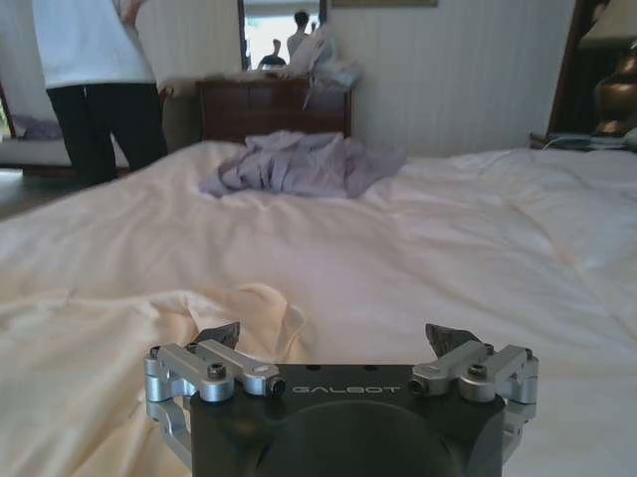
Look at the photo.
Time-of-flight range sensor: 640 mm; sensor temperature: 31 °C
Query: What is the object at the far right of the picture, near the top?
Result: A lamp
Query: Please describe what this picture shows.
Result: The picture shows a robotic gripper above a bed with pale covers and crumpled cloth on it, in a room with a person standing in the background.
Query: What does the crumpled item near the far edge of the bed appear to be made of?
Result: It appears to be made of fabric.
Query: Pick the farther one: the surface at (23, 185) or the surface at (219, 284).
Result: surface at (23, 185)
Query: From this vantage point, how far off is the shirt at (109, 338) in centimetres? Number only.
Result: 40.2
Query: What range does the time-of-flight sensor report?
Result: 640 mm
Query: Relative to the camera, is the surface at (134, 88) nearer than the surface at (416, 203)? Write 1 for yes and 0 for no.
Result: 0
